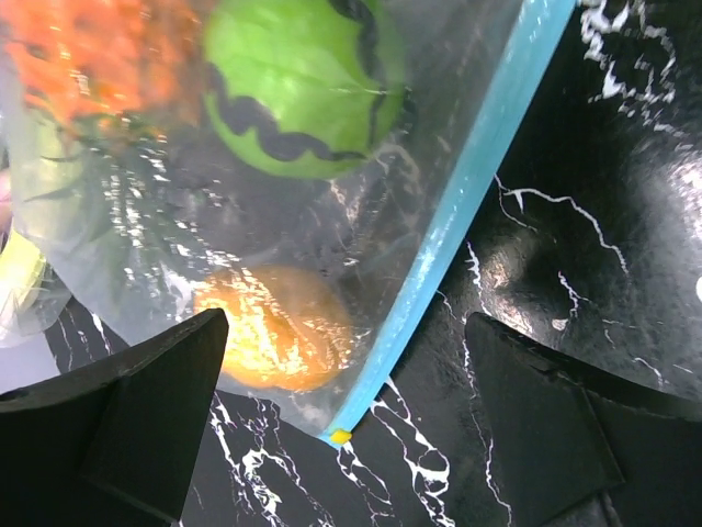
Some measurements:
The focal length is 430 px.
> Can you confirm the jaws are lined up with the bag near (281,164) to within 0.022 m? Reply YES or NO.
NO
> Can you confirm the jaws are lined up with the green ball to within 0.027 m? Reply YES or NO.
NO
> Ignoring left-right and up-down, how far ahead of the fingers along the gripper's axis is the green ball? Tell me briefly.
Roughly 0.054 m ahead of the tips.
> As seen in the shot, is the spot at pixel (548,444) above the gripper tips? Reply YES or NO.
NO.
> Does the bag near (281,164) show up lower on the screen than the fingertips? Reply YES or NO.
NO.
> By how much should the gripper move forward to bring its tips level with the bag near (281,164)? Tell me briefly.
Approx. 0.053 m.
